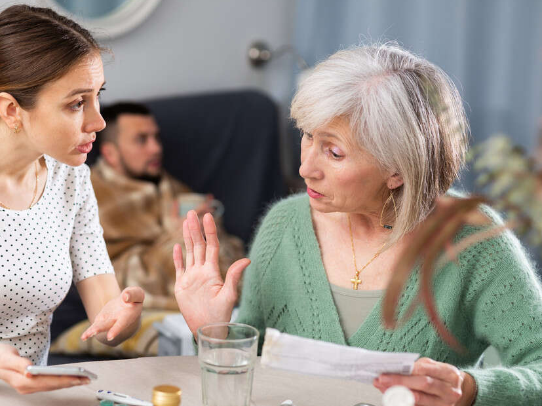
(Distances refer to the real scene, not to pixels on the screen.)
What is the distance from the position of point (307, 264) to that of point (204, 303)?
9.9 inches

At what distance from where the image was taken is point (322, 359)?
802mm

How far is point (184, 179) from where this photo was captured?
117 inches

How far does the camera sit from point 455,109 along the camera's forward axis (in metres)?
1.33

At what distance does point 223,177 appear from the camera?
3067 millimetres

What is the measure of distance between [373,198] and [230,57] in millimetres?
2261

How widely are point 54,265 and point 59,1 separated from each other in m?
1.74

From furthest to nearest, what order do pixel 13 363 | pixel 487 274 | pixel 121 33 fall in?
1. pixel 121 33
2. pixel 487 274
3. pixel 13 363

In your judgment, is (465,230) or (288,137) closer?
(465,230)

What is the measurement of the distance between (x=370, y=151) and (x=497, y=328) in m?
0.38

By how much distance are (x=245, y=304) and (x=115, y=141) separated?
1.41 m

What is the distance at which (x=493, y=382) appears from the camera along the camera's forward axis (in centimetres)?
111

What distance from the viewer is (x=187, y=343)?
80.6 inches

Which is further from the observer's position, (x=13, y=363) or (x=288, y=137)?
(x=288, y=137)

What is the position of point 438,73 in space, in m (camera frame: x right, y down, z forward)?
(0.31, -0.24, 1.34)

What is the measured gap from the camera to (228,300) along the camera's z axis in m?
1.19

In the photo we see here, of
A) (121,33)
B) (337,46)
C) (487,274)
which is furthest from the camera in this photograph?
(337,46)

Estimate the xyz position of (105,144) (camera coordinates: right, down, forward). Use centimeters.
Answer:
(-63, -22, 264)

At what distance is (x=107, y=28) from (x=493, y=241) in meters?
2.09

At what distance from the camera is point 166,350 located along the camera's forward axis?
7.10 ft

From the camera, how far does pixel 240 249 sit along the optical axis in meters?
2.87

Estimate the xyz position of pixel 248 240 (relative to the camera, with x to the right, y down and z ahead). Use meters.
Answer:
(-0.10, 0.16, 3.05)
